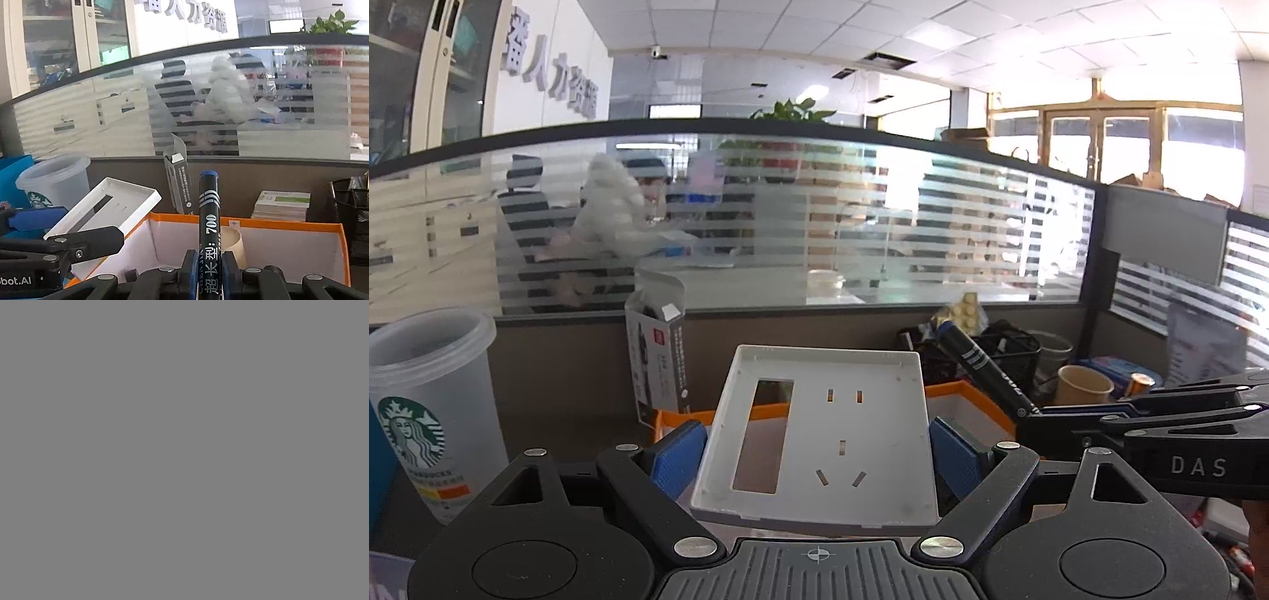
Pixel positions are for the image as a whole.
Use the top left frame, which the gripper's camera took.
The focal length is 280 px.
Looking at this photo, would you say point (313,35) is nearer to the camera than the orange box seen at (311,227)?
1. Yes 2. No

2

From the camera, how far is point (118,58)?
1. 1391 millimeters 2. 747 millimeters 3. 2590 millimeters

1

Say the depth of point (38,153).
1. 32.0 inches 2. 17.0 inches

1

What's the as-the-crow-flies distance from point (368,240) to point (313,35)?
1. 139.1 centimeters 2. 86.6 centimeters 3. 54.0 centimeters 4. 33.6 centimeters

4

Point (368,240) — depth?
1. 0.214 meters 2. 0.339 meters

2

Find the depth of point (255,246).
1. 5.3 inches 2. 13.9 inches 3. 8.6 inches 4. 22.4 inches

2

